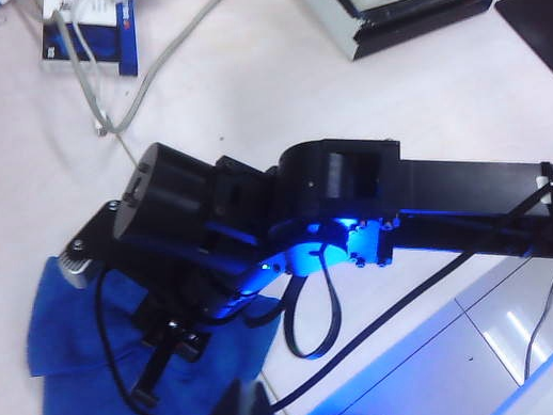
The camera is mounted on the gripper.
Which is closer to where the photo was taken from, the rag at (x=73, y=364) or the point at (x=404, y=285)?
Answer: The rag at (x=73, y=364), it seems.
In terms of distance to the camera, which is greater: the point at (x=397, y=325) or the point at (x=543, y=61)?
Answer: It's the point at (x=543, y=61).
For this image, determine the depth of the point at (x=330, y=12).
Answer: 25.5 in, roughly.
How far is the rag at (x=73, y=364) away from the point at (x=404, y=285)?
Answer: Looks like 13.1 in.
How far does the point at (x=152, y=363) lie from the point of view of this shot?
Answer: Somewhere near 13.6 in.
